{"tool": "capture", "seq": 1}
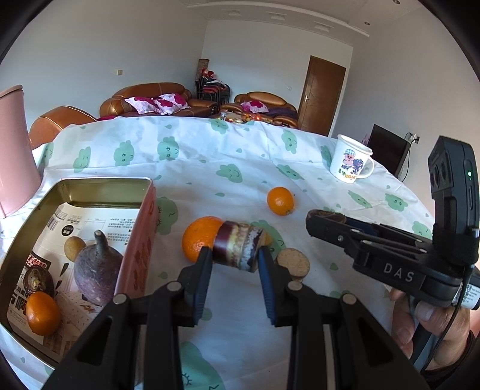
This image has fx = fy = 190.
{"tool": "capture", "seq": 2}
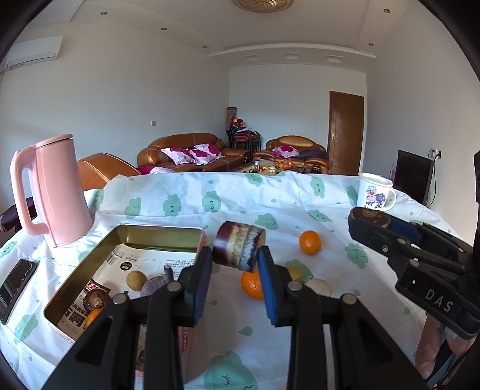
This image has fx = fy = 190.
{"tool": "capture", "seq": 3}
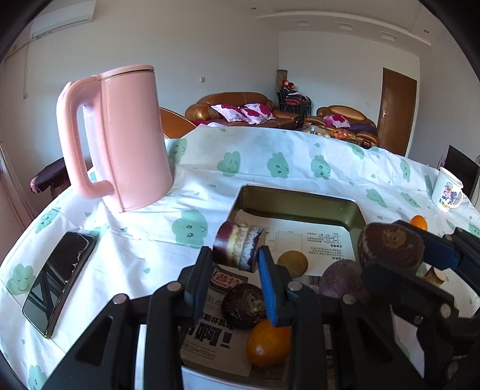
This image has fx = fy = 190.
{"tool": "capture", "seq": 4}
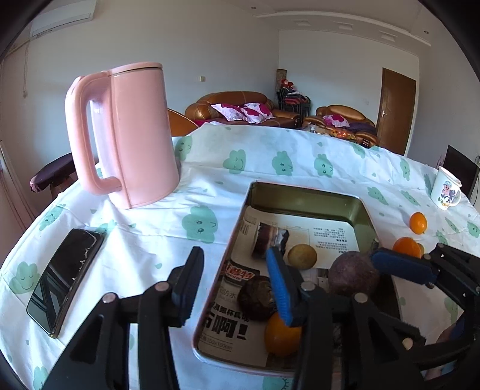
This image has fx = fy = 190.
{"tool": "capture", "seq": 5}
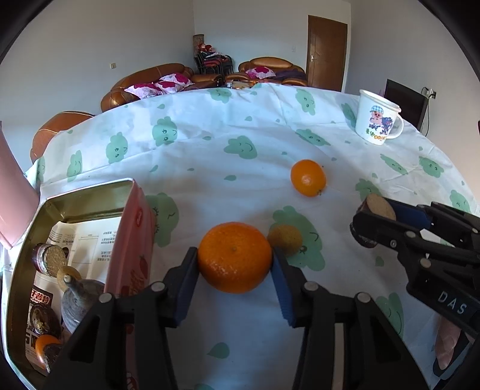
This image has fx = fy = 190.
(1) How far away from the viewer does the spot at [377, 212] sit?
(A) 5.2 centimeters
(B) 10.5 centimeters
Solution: (B) 10.5 centimeters
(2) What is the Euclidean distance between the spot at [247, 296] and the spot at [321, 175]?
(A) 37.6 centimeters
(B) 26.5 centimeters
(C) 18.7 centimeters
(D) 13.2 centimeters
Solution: (D) 13.2 centimeters
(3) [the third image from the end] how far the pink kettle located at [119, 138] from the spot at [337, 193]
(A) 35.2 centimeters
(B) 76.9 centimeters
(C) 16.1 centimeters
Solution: (A) 35.2 centimeters
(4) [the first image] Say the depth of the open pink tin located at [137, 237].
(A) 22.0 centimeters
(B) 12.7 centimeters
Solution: (B) 12.7 centimeters
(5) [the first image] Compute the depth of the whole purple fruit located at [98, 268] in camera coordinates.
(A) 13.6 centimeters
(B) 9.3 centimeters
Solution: (B) 9.3 centimeters
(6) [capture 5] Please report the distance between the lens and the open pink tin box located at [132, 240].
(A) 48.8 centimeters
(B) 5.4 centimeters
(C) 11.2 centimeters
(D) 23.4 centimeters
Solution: (C) 11.2 centimeters
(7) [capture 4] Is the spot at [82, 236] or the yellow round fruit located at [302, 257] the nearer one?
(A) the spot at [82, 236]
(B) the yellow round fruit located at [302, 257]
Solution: (B) the yellow round fruit located at [302, 257]
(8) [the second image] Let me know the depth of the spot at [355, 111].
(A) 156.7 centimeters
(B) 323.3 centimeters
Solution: (B) 323.3 centimeters
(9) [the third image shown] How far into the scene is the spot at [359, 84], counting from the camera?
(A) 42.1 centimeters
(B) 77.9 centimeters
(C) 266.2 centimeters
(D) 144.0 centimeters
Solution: (C) 266.2 centimeters
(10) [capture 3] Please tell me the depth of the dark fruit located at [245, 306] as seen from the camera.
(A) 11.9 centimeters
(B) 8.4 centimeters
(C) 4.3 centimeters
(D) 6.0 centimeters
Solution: (A) 11.9 centimeters
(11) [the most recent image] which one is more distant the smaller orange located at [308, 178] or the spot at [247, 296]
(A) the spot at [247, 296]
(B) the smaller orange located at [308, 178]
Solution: (B) the smaller orange located at [308, 178]
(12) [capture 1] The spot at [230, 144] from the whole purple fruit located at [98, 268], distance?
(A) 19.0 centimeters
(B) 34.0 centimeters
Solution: (B) 34.0 centimeters
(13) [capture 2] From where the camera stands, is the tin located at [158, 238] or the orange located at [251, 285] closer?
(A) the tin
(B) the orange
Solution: (B) the orange
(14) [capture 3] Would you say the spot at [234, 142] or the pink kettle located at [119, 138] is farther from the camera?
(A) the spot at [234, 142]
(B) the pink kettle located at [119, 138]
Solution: (A) the spot at [234, 142]
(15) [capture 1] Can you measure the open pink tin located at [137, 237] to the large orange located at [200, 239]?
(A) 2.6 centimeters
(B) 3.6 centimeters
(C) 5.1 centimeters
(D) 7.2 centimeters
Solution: (C) 5.1 centimeters
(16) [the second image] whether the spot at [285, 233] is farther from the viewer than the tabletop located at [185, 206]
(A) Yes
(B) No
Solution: (B) No
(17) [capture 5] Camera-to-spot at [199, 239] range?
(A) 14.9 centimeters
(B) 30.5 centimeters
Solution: (A) 14.9 centimeters
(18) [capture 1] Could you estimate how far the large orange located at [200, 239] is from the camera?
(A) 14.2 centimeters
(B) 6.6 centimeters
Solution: (A) 14.2 centimeters
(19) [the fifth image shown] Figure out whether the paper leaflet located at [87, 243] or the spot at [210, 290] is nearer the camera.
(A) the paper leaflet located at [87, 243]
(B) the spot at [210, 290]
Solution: (B) the spot at [210, 290]
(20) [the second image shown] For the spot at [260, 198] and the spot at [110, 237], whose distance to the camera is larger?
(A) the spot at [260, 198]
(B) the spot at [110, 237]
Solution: (A) the spot at [260, 198]
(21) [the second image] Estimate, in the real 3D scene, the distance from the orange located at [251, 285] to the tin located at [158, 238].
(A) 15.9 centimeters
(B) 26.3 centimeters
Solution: (A) 15.9 centimeters
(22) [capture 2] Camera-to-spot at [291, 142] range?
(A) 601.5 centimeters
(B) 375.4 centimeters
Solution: (B) 375.4 centimeters
